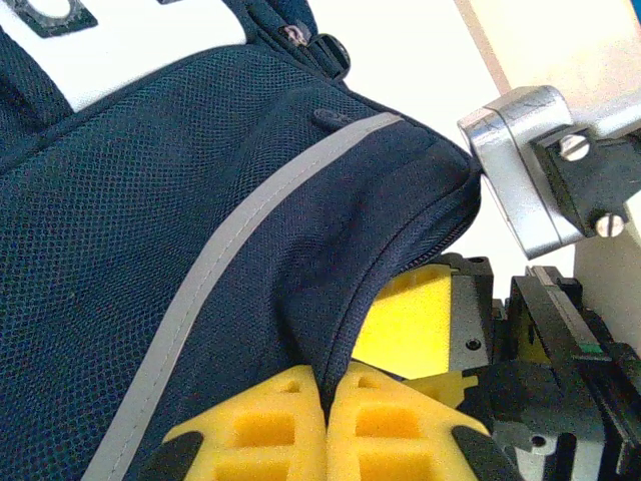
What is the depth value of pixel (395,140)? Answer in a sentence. Pixel (395,140) lies at roughly 13.6 centimeters from the camera.
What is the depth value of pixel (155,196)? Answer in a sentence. Pixel (155,196) lies at roughly 15.5 centimeters from the camera.
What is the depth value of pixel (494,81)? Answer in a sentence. Pixel (494,81) lies at roughly 47.1 centimeters from the camera.
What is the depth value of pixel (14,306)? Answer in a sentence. Pixel (14,306) lies at roughly 12.5 centimeters from the camera.
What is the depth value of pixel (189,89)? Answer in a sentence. Pixel (189,89) lies at roughly 17.5 centimeters from the camera.
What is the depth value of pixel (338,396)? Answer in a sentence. Pixel (338,396) lies at roughly 7.4 centimeters from the camera.
